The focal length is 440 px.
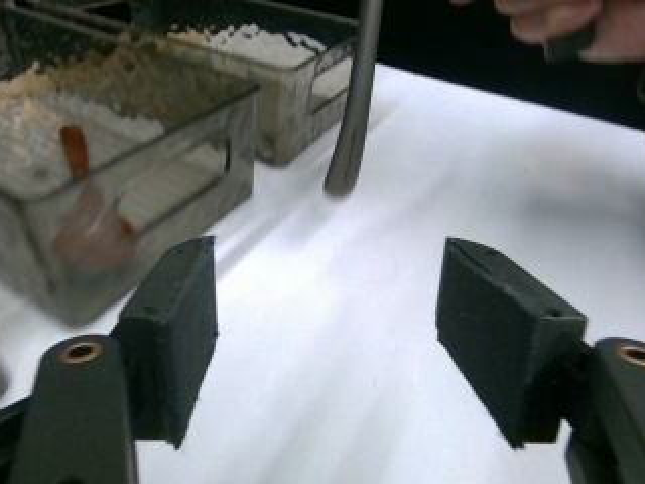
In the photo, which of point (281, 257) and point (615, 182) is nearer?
point (281, 257)

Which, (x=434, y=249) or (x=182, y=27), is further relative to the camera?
(x=182, y=27)

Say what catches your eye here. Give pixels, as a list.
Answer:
- knife handle (349,152)

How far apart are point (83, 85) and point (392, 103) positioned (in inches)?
11.19

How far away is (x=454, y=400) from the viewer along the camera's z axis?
0.204 meters

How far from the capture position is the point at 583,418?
0.068 m

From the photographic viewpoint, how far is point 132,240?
205 millimetres

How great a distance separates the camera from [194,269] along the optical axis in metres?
0.083

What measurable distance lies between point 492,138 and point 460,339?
36.9 centimetres

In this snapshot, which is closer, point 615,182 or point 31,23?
point 31,23

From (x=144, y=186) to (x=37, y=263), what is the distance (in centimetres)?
12.4

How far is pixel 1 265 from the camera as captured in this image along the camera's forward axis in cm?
19.7

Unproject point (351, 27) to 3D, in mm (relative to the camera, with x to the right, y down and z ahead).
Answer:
(25, -192, 393)

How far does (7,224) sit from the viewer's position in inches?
6.54

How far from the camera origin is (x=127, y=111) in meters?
0.322

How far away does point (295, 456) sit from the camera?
173 millimetres

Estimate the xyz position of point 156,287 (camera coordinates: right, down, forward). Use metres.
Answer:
(-0.030, 0.008, 0.077)

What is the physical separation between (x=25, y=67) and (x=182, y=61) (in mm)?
188
